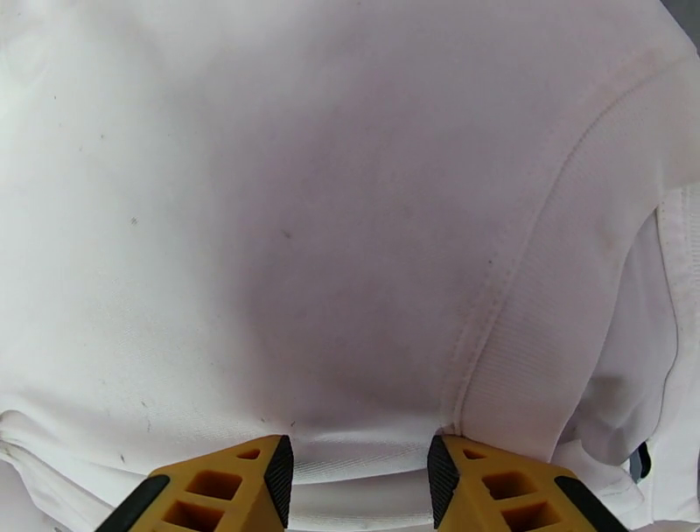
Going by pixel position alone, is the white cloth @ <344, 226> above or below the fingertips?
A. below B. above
B. above
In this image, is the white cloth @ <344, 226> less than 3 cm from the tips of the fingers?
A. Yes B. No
B. No
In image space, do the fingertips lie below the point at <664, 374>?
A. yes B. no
A. yes
